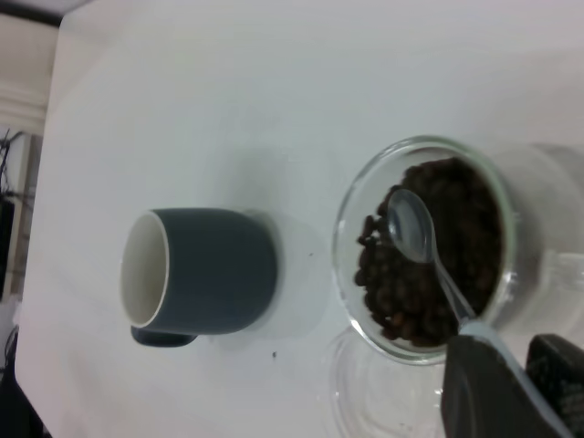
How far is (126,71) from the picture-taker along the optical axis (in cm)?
66.4

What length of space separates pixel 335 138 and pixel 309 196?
0.044 meters

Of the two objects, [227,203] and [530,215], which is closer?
[530,215]

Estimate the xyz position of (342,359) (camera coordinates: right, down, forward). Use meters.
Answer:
(0.035, 0.085, 0.348)

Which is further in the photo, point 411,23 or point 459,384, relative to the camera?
point 411,23

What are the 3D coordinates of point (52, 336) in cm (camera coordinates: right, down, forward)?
(-33.4, 16.0, 79.6)

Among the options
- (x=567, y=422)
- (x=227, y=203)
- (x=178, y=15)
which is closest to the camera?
(x=567, y=422)

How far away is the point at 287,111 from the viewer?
0.412 m

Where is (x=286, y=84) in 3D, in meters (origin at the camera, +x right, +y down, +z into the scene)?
(0.000, -0.104, 0.416)

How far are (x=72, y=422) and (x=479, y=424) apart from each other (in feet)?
2.368

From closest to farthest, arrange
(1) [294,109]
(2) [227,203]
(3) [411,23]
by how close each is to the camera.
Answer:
(3) [411,23], (1) [294,109], (2) [227,203]

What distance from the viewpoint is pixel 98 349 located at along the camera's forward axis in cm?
66.1

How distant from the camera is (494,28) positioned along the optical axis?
0.285 m

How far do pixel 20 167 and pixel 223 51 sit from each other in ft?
3.338

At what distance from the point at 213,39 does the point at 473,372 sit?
0.460 m

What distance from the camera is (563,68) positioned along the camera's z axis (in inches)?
10.05

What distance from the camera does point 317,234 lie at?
0.376m

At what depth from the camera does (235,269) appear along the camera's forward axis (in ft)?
1.235

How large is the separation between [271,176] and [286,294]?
0.091 metres

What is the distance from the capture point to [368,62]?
35.2 centimetres

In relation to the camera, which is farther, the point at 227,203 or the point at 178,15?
the point at 178,15

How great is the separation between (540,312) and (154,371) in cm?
39.5

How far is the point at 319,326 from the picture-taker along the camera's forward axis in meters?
0.366
